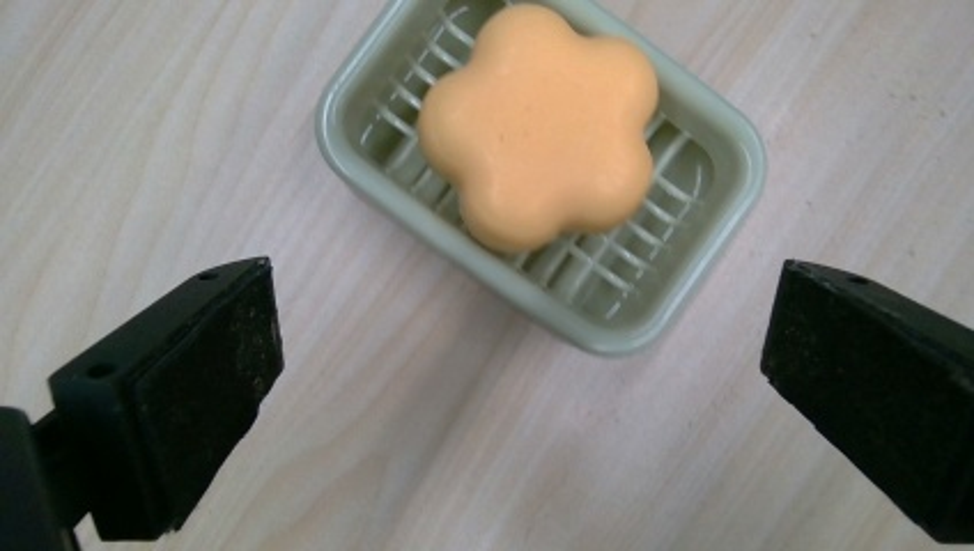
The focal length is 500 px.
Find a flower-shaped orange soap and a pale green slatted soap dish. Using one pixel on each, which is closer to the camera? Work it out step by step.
Flower-shaped orange soap: pixel (531, 118), depth ≈ 12.5 cm
Pale green slatted soap dish: pixel (603, 285), depth ≈ 16.2 cm
Comparison: 12.5 < 16.2
Closer: flower-shaped orange soap
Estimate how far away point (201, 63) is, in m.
0.17
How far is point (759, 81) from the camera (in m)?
0.18
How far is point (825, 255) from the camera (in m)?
0.18
